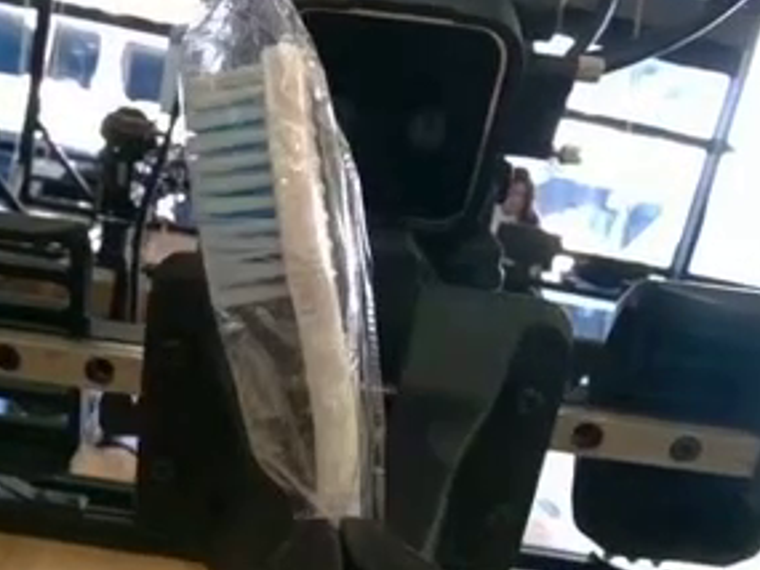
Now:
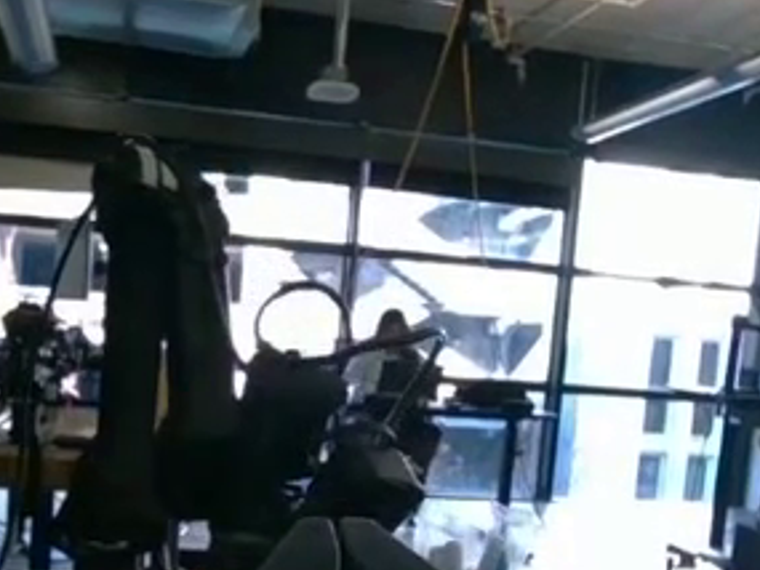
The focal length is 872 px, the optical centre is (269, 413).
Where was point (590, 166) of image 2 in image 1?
out of view
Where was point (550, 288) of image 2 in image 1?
[696, 164]
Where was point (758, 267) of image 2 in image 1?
out of view
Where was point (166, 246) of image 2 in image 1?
moved
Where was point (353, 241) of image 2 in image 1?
hidden
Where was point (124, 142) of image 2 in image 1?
moved
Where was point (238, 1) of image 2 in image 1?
out of view
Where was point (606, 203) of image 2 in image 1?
out of view
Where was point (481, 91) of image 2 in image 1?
out of view
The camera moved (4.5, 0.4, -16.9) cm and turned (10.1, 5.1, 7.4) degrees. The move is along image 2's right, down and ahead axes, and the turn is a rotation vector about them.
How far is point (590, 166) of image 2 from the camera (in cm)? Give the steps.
Same point in image 1: out of view, so can't triangulate
Estimated depth ~ 454.4 cm
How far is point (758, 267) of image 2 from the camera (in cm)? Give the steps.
Same point in image 1: out of view, so can't triangulate
Estimated depth ~ 460.4 cm
